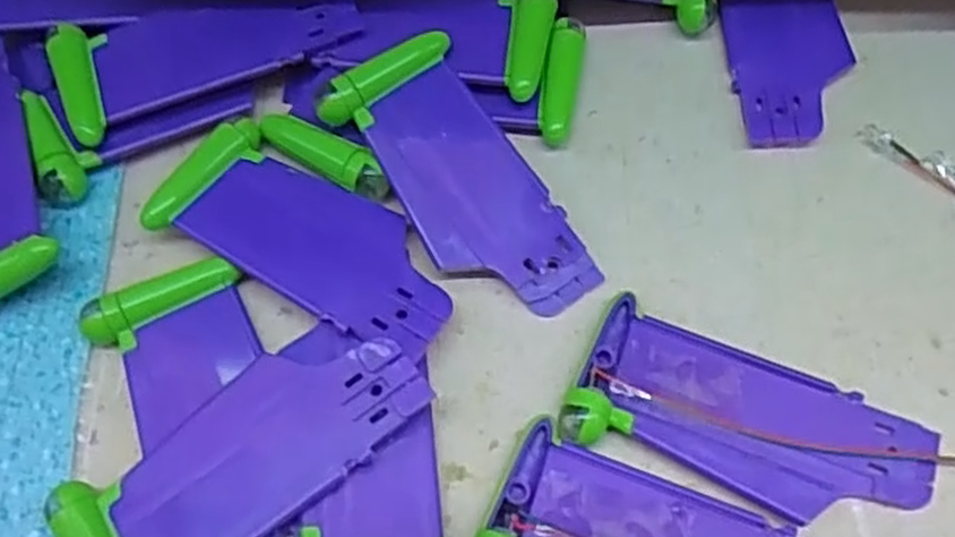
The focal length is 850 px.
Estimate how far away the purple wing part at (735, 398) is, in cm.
21.7
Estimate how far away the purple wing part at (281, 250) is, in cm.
23.7
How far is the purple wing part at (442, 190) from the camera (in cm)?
24.2
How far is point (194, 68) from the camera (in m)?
0.257
